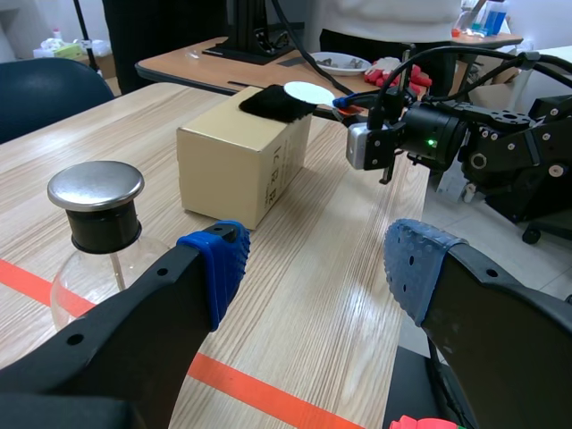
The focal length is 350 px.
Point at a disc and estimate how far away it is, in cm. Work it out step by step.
Location: (307, 93)
Endpoints: (283, 86), (333, 99)
Apparent size = √((333 − 283)² + (99 − 86)²) = 52 px
Real size ≈ 6.6 cm
Distance = focal length × real size ÷ apparent size = 350 × 6.6 ÷ 52 = 44.4 cm
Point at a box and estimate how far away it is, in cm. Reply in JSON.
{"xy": [238, 156], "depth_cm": 35.0}
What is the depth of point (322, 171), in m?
0.523
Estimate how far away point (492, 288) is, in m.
0.089
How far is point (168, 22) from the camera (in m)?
1.085
